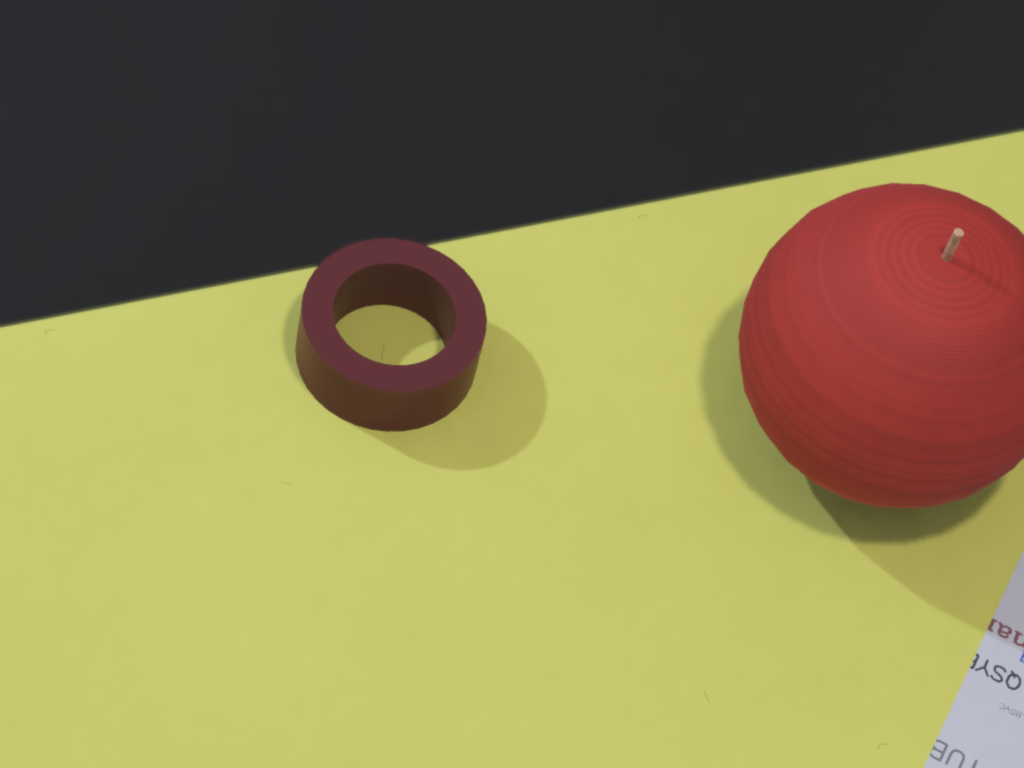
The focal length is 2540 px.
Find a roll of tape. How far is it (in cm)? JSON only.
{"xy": [401, 286], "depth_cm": 67.1}
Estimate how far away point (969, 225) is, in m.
0.626
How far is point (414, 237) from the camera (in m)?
1.755
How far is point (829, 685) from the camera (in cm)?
63.5
